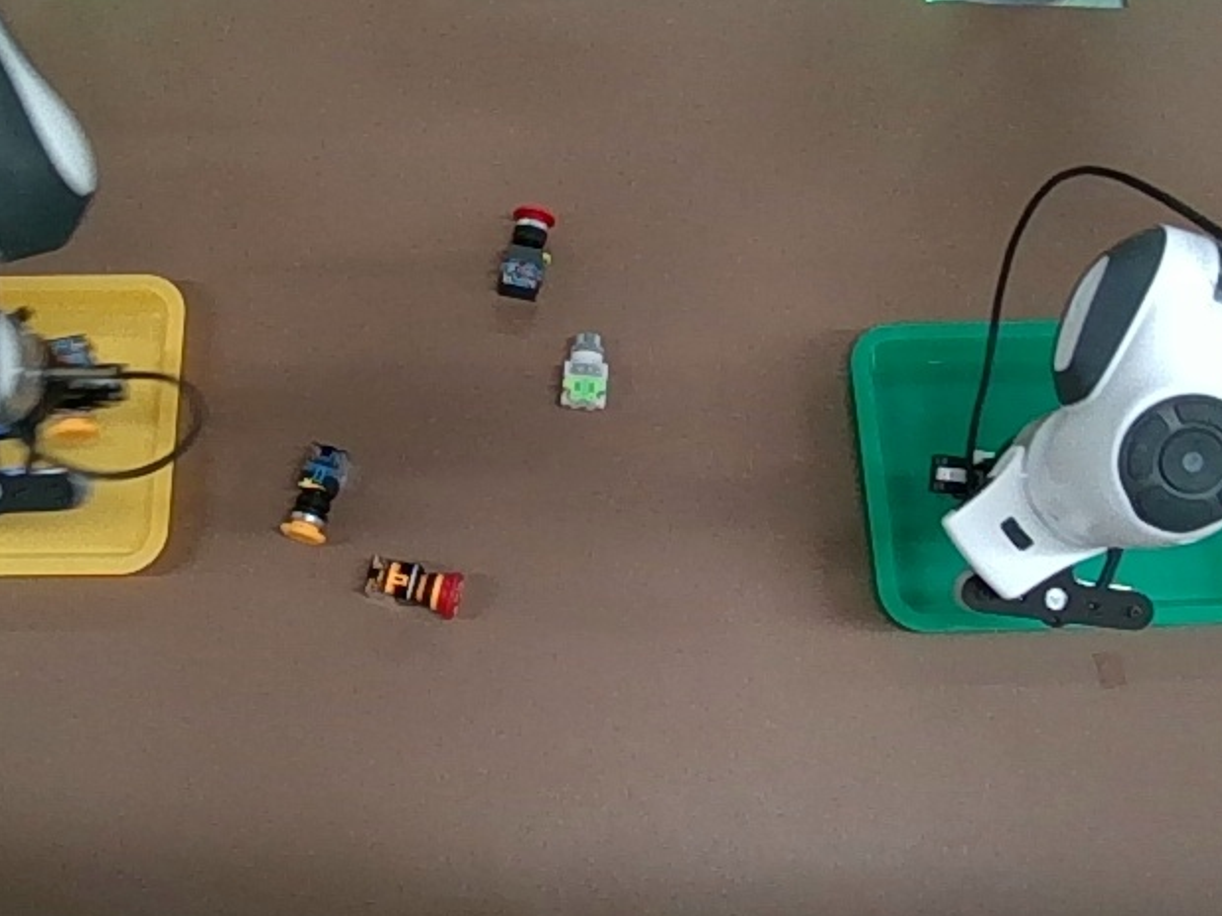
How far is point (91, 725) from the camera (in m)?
1.023
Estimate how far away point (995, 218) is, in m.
1.167
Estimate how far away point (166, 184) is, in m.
1.184
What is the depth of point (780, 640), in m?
1.050
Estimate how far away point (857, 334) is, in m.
1.124
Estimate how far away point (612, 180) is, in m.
1.185
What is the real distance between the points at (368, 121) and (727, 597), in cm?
54.5
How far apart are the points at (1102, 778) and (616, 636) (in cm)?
39.5
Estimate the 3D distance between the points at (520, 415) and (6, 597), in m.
0.450
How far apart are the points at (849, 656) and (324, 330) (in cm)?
52.3
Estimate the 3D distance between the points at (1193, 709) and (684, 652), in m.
0.408
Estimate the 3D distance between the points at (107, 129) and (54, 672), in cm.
50.1
